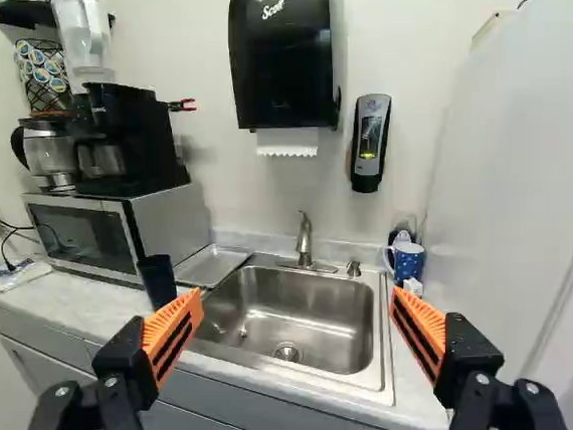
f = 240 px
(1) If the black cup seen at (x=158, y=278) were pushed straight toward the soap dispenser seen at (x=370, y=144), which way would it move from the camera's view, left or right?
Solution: right
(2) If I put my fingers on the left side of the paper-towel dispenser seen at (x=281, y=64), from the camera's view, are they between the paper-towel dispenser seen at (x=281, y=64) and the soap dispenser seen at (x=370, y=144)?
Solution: no
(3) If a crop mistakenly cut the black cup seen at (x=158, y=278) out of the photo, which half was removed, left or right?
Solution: left
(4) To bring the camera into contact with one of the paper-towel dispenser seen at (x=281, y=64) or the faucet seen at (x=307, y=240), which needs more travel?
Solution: the faucet
